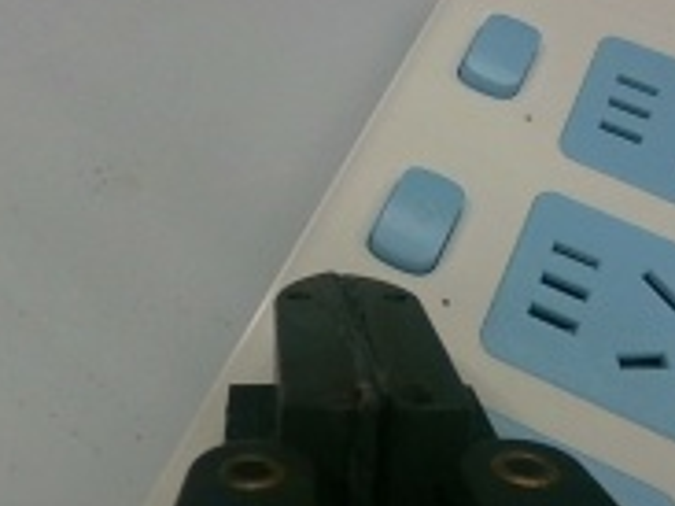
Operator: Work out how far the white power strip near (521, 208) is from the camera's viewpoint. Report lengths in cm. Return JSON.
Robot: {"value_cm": 13.4}
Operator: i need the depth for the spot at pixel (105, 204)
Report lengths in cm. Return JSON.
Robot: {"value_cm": 16.0}
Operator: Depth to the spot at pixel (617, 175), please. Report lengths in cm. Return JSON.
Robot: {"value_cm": 14.0}
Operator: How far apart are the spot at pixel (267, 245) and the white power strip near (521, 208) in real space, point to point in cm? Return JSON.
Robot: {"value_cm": 5.1}
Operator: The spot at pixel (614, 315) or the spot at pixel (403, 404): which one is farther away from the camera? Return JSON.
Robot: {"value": "spot at pixel (614, 315)"}
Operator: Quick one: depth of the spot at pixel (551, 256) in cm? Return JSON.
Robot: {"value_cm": 13.0}
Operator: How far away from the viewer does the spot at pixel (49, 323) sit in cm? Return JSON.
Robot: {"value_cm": 14.4}
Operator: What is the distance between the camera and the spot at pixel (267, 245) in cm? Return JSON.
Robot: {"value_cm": 15.9}
